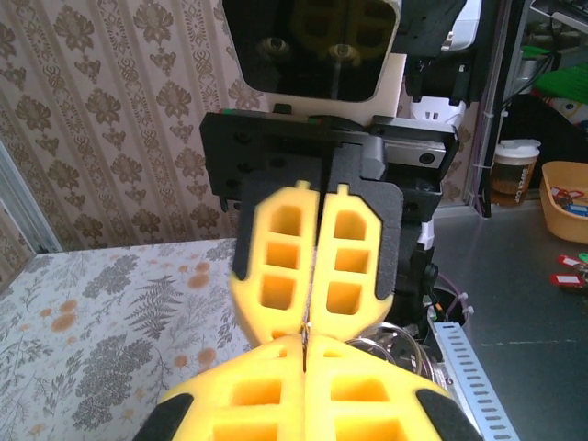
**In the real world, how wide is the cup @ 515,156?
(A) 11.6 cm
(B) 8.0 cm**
(B) 8.0 cm

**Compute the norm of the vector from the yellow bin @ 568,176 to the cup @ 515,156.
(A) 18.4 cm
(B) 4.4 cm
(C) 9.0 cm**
(A) 18.4 cm

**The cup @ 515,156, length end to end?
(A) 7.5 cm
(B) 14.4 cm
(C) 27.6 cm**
(B) 14.4 cm

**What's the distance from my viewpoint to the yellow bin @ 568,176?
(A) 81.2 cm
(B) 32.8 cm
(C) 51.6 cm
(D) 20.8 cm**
(A) 81.2 cm

